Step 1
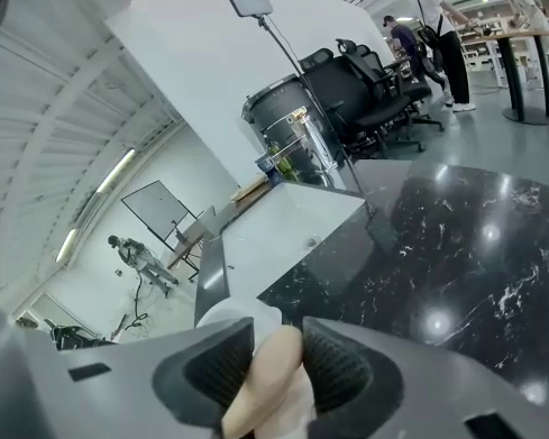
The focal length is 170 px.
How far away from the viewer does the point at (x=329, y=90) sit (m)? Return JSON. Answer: {"answer_m": 1.29}
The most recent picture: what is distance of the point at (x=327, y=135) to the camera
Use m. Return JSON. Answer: {"answer_m": 1.49}
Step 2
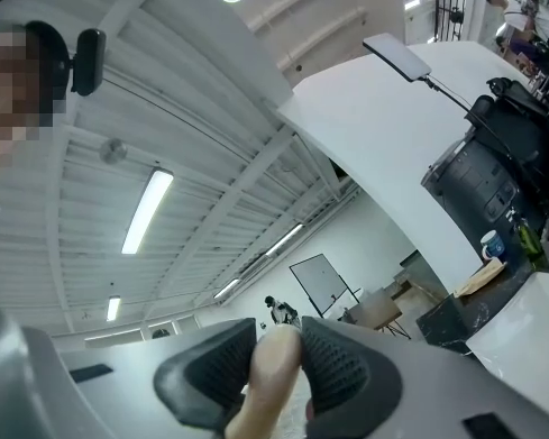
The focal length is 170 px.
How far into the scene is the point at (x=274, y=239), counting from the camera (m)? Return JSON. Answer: {"answer_m": 4.57}
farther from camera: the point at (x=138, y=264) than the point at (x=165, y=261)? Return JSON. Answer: {"answer": false}
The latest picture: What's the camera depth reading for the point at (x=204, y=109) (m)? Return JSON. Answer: {"answer_m": 1.47}
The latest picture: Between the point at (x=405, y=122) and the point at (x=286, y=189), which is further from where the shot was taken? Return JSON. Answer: {"answer": "point at (x=286, y=189)"}
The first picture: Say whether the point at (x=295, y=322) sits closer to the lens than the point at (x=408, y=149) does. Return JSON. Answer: {"answer": true}
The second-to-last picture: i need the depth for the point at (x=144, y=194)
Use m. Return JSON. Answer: {"answer_m": 2.73}
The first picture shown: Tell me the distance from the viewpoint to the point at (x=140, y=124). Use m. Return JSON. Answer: {"answer_m": 2.91}
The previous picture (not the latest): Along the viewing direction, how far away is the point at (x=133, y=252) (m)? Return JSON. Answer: {"answer_m": 2.76}
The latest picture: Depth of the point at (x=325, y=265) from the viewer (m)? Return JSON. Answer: {"answer_m": 3.62}
